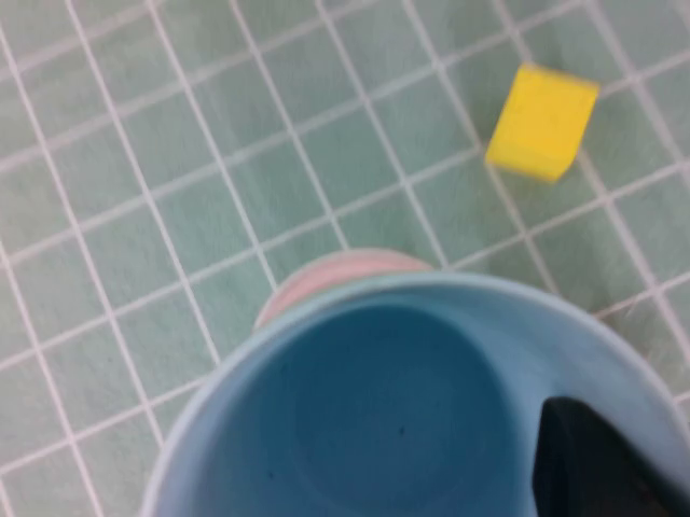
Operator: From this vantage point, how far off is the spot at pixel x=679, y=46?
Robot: 32.0 cm
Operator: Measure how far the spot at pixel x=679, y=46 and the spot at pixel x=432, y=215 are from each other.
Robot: 14.6 cm
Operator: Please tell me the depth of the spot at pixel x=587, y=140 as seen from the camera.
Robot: 31.9 cm
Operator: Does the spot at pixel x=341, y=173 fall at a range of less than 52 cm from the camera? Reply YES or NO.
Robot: YES
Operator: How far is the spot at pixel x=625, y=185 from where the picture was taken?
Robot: 31.5 cm
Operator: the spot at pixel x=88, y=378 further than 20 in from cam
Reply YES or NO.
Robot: NO
